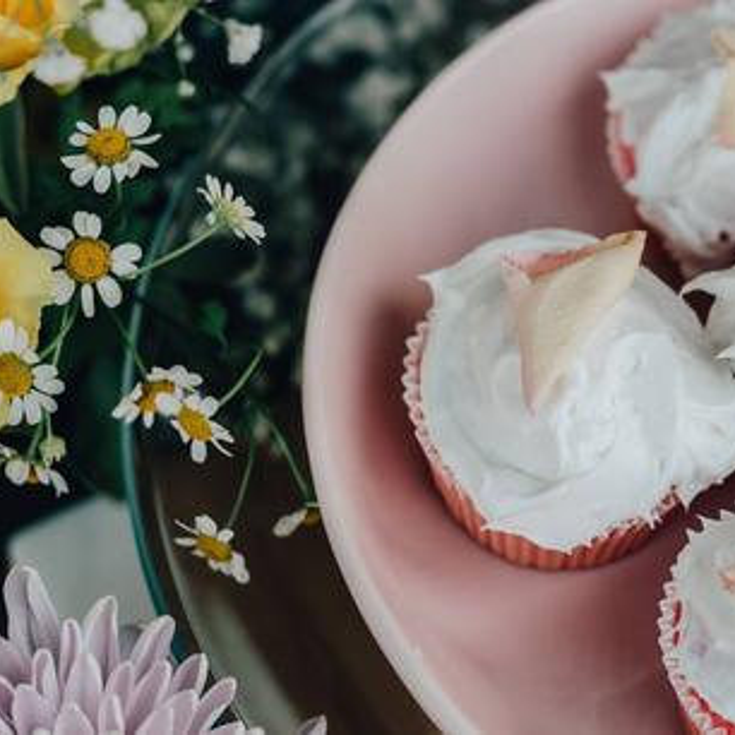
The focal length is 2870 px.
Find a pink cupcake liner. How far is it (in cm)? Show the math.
Position in the image: (500, 539)
Edges: (404, 399), (608, 563)
Size in the image = √((608 - 404)² + (563 - 399)²) = 262 px
Physical size ≈ 5.7 cm
Depth = focal length × physical size / size in the image = 2870 × 5.7 / 262 = 62.4 cm
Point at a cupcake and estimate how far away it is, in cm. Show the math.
Position in the image: (568, 397)
Edges: (467, 255), (656, 522)
Size in the image = √((656 - 467)² + (522 - 255)²) = 327 px
Physical size ≈ 6.9 cm
Depth = focal length × physical size / size in the image = 2870 × 6.9 / 327 = 60.6 cm
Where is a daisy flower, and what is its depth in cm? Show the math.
Position in the image: (87, 263)
Edges: (61, 229), (118, 303)
Size in the image = √((118 - 61)² + (303 - 229)²) = 93 px
Physical size ≈ 1.8 cm
Depth = focal length × physical size / size in the image = 2870 × 1.8 / 93 = 55.5 cm
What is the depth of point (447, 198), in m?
0.659
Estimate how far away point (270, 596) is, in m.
0.645
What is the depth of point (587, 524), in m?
0.602
